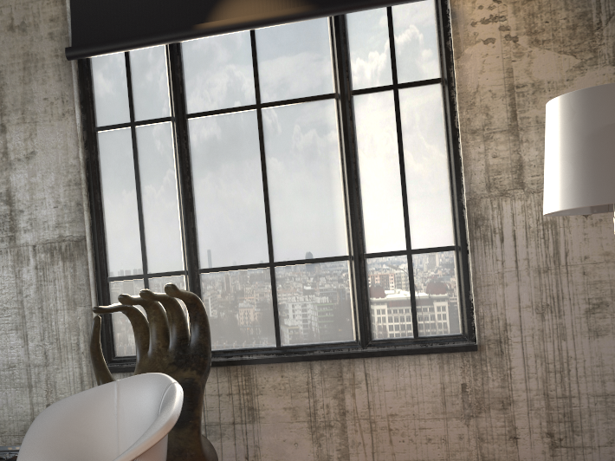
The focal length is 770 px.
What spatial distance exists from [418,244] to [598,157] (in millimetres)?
1378

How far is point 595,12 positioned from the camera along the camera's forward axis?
4619 mm

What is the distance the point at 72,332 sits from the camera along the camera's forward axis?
5.16 m

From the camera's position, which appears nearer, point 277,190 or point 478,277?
point 478,277

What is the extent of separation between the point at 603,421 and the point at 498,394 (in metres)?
0.60

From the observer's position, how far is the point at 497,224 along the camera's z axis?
4653mm

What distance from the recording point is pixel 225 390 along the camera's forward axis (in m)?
4.92

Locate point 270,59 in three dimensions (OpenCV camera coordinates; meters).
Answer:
(-0.24, -1.11, 5.09)

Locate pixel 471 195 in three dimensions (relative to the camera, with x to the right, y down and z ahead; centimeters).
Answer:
(98, -21, 469)

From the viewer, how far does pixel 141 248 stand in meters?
5.20

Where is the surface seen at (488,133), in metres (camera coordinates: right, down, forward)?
(1.08, -0.58, 4.70)

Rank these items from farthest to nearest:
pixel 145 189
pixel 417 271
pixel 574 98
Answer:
pixel 145 189 > pixel 417 271 > pixel 574 98

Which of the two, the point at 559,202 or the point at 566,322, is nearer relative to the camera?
the point at 559,202

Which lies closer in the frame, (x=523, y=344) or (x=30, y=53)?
(x=523, y=344)

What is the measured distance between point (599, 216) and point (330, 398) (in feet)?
6.34

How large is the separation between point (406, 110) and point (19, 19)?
108 inches

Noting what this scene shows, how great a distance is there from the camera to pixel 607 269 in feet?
14.8

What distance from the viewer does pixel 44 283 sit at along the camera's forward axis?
17.1 ft

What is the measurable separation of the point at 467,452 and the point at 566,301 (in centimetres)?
108

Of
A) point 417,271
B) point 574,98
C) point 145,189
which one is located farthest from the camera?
point 145,189

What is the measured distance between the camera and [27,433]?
375cm

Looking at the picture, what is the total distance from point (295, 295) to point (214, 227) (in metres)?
0.71

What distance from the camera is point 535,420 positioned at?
4540 mm
